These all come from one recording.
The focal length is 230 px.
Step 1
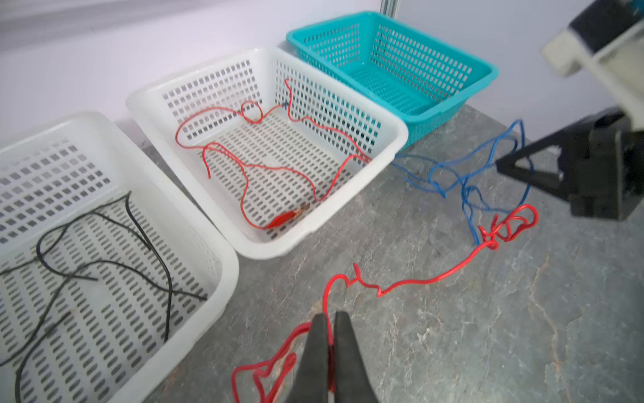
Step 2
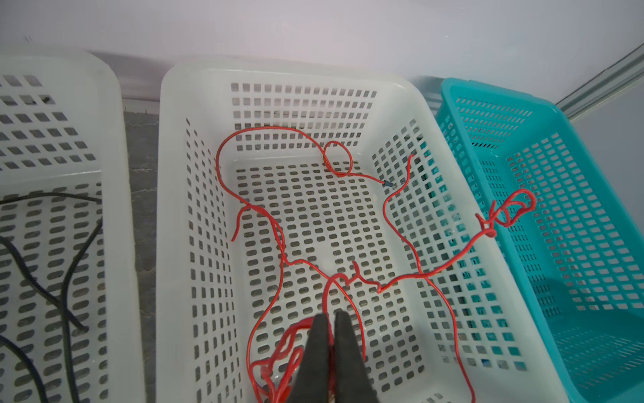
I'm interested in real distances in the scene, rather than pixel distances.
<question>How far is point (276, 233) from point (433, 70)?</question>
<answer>31.6 centimeters</answer>
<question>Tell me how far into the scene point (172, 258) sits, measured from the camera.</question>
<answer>13.1 centimeters</answer>
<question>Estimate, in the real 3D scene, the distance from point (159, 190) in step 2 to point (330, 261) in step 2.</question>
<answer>17.8 centimeters</answer>
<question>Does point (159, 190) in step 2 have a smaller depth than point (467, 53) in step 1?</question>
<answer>yes</answer>
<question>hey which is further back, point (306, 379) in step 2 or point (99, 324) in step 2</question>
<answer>point (99, 324) in step 2</answer>
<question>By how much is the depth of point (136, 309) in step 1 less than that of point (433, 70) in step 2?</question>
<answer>7.3 centimeters</answer>
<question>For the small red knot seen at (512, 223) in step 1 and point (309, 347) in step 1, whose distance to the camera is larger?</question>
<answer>the small red knot seen at (512, 223) in step 1</answer>
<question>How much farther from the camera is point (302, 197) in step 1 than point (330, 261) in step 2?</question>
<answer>9.8 centimeters</answer>
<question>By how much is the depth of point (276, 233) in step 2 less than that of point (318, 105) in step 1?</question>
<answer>14.9 centimeters</answer>
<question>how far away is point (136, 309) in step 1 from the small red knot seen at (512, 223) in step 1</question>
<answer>52.6 centimeters</answer>
